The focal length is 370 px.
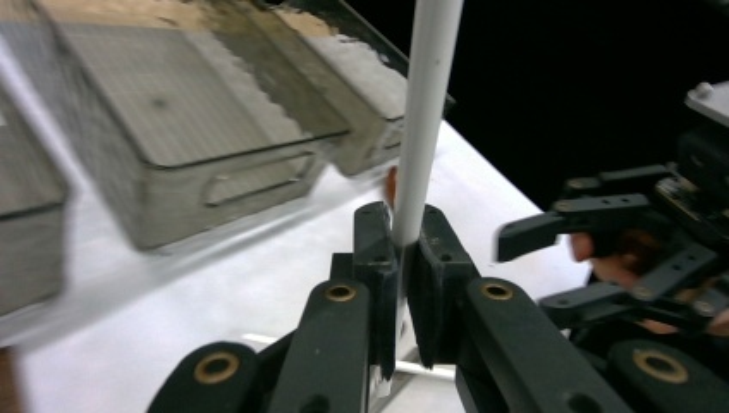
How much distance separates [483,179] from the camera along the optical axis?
1.682 feet

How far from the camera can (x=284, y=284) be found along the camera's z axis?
0.851 feet

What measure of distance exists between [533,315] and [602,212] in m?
0.190

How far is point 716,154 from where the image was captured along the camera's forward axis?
18.6 centimetres

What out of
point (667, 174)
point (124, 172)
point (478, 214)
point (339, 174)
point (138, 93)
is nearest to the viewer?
point (124, 172)

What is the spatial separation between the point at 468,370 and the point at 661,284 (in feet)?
0.508

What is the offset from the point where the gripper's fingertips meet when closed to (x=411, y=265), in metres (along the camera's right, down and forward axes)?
(0.001, 0.008, -0.023)

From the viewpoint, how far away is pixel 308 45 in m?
0.346

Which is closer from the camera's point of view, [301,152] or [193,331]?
[193,331]

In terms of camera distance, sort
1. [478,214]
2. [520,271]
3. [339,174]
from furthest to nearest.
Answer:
[478,214], [520,271], [339,174]

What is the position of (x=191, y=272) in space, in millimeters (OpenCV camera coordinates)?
(-107, 42, 232)

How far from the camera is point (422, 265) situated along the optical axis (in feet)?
0.267

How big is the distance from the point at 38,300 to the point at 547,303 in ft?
0.809

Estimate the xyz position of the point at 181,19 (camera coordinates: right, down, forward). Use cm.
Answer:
(-18.8, -19.4, 38.4)

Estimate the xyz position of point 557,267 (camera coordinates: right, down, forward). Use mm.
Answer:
(241, 76, 457)

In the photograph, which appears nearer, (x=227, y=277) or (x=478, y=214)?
(x=227, y=277)

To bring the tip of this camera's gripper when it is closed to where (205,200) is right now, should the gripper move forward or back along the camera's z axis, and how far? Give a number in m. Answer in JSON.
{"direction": "forward", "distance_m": 0.110}

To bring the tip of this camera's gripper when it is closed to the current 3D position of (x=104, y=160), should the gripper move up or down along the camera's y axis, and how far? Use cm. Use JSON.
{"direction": "up", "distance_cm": 3.2}

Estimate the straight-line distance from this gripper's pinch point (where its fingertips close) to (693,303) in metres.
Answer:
0.153

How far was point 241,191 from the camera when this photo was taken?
244 millimetres

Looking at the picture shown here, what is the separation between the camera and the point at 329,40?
50.8 centimetres

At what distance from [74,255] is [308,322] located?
0.209 metres

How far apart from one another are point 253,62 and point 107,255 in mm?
206

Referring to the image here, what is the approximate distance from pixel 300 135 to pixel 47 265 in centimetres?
19.9

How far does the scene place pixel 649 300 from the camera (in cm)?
16.7

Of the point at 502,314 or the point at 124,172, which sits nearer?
the point at 502,314

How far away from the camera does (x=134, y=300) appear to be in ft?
0.677
